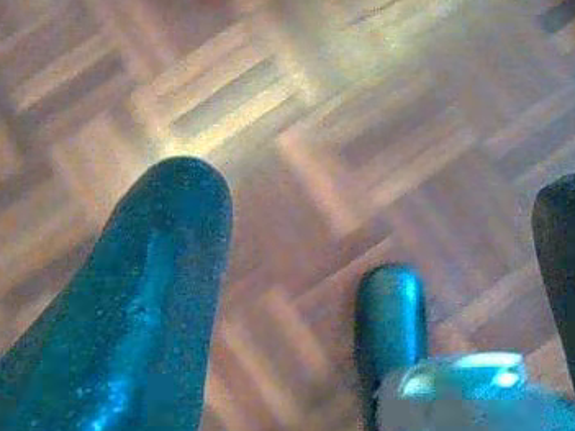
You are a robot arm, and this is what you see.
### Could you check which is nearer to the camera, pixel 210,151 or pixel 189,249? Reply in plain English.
Pixel 189,249 is closer.

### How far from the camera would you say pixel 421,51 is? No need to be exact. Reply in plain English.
Roughly 67cm.

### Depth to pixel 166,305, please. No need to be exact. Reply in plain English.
Its depth is about 7cm.

